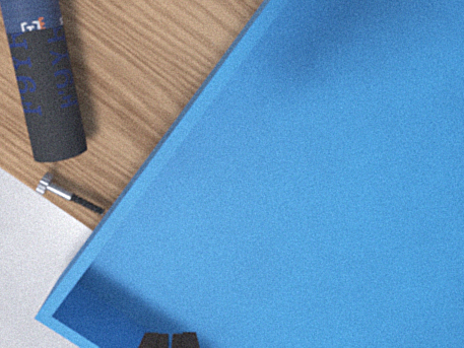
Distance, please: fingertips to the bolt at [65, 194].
108 mm
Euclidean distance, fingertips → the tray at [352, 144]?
118 mm
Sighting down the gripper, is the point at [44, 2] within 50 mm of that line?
no
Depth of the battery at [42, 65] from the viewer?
190 mm
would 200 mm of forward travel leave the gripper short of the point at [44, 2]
no
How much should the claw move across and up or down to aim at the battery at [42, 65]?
52 mm to the left / 52 mm up
